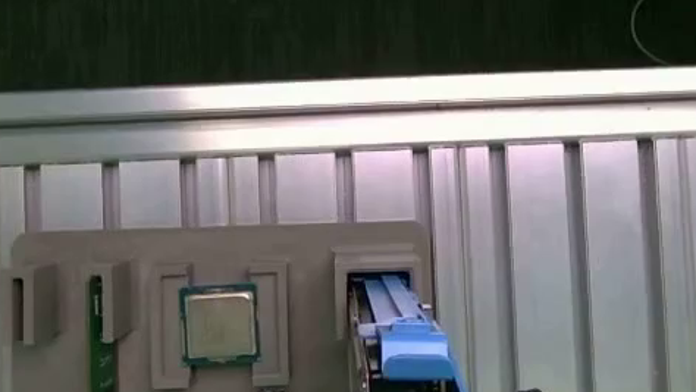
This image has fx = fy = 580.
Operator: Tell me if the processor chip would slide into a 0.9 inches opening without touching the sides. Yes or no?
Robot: no
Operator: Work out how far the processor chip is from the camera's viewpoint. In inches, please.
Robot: approx. 10.7 inches
